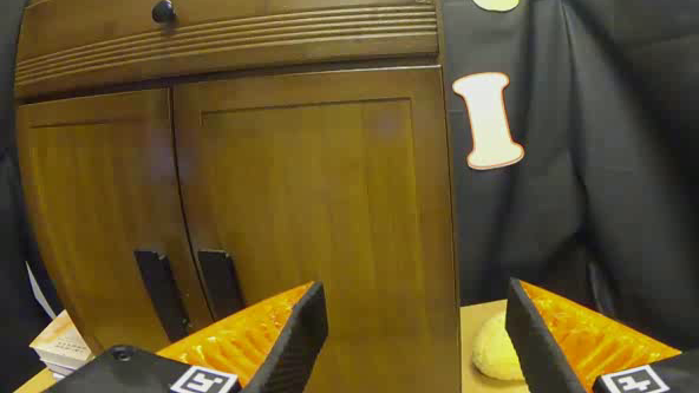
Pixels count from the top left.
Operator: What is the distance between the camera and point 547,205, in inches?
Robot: 41.9 in
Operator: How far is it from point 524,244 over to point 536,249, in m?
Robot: 0.047 m
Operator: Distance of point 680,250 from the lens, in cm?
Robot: 70.9 cm
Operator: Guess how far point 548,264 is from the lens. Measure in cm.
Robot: 107.7 cm
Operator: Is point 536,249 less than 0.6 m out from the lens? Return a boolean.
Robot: False
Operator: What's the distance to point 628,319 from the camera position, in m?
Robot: 0.856 m
